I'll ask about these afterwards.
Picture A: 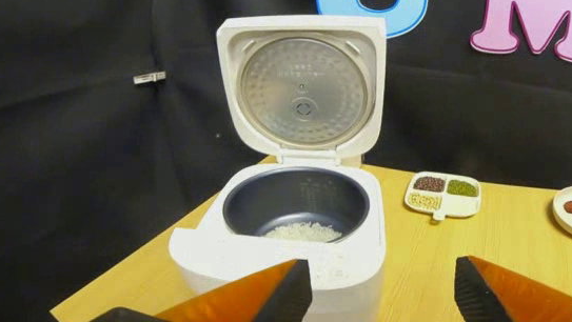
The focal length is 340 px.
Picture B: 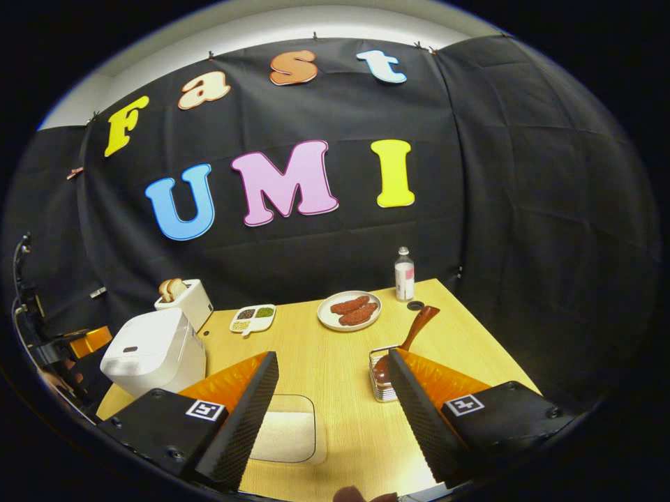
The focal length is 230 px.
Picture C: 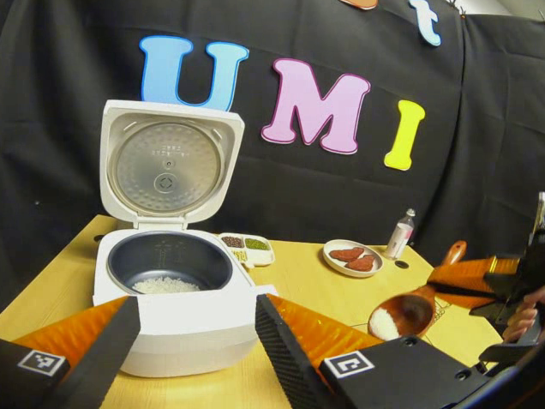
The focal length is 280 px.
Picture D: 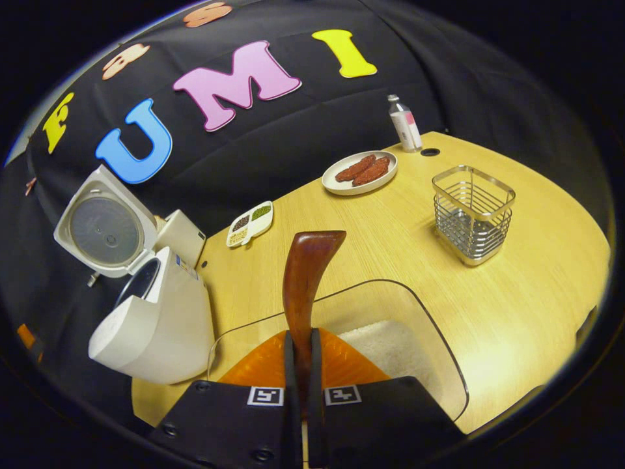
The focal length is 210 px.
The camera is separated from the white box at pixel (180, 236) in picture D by 52.1 cm.
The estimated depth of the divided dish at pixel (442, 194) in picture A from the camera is 65.1 cm.
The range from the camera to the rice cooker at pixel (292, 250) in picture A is 32.9 cm.
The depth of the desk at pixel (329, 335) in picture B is 57.7 cm.
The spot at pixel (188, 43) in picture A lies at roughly 92.9 cm from the camera.
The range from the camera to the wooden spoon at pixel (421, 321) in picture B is 34.1 cm.
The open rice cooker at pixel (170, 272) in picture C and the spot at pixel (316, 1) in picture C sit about 100.3 cm from each other.
